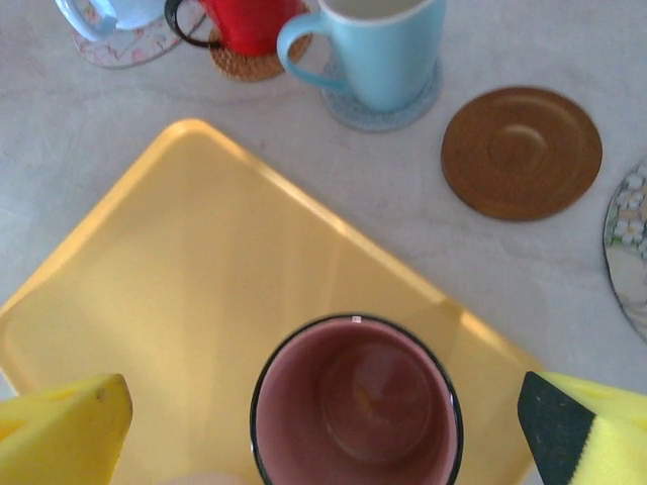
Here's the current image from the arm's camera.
> What's the distance from my viewpoint to the floral coaster at (625,234)?
A. 26.5 cm B. 13.5 cm
A
> How much further along its pointing direction must the tool tip go to reach the level of the pink cup at (356,406)?
A. 94.5 cm B. 47.6 cm C. 24.0 cm D. 12.1 cm
D
> If the end effector wanted to touch the blue handle at (304,24), how should it shift along each of its own axes?
A. left 1.2 cm, up 8.7 cm and forward 22.1 cm B. left 1.2 cm, down 8.7 cm and forward 22.1 cm
A
> Say whether the arm needs to shift left or right to align with the pink cup at (356,406).
A. right B. left
A
> Quick one: fingertip distance to the pale blue cup at (385,40)?
A. 22.0 cm B. 13.7 cm C. 35.4 cm
A
> How far must I push the gripper forward so the fingertips line up with the yellow tray at (205,257)?
A. 13.7 cm B. 22.1 cm
B
> need the TCP aimed at the pink cup at (356,406), camera frame up or down?
A. up B. down
B
